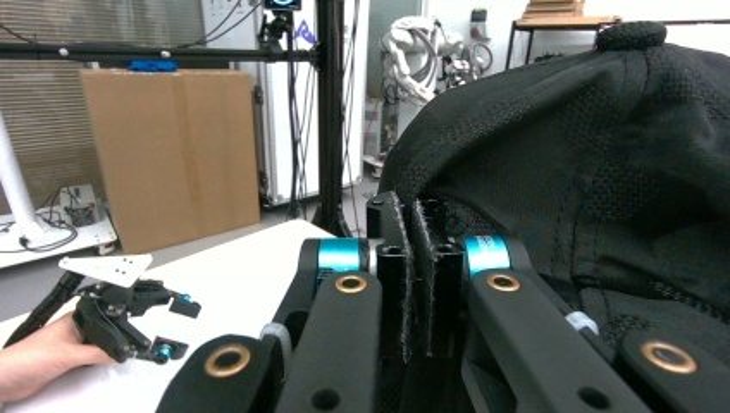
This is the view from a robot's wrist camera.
the cardboard box at (174, 145) depth estimate - 6.3 feet.
the point at (224, 258) depth (from camera) - 2.4 feet.
line length the cardboard box at (174, 145) to the point at (417, 92) - 5.9 feet.
the point at (327, 104) depth (from camera) - 5.0 feet.
the point at (204, 240) vs the point at (417, 92) nearer camera - The point at (204, 240).
closest between the point at (90, 191) and the point at (171, 346) - The point at (171, 346).
